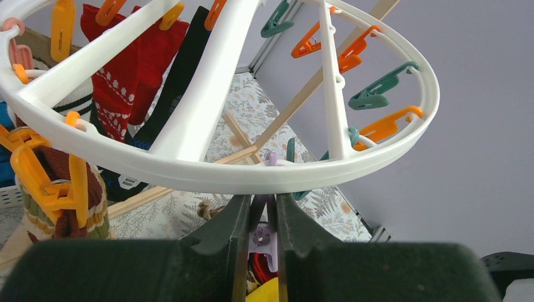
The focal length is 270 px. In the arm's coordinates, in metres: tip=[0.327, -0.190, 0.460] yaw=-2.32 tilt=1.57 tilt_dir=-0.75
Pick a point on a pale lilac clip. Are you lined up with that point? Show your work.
Pale lilac clip: at (264, 237)
Where the gripper would land, going straight down: below the image
Gap right in the image: about -0.001 m
Gap up in the image: about -0.030 m, after correcting for the viewing angle (in raw pixels, the point is above the landing spot)
Image right, in the arm's axes = (cos(yaw), sin(yaw)) = (cos(-2.32), sin(-2.32)) = (-0.681, -0.732)
Image up, in the arm's axes = (-sin(yaw), cos(yaw)) = (0.732, -0.681)
Move = gap right * image right + gap up * image up = -0.001 * (-0.681, -0.732) + (-0.030) * (0.732, -0.681) = (-0.021, 0.021) m
New position = tip + move = (0.327, -0.190) + (-0.021, 0.021) = (0.306, -0.169) m
Distance to move = sqrt((-0.021)^2 + 0.021^2) = 0.030 m
Lined up (within 0.02 m)? 0.030 >= 0.02, so no
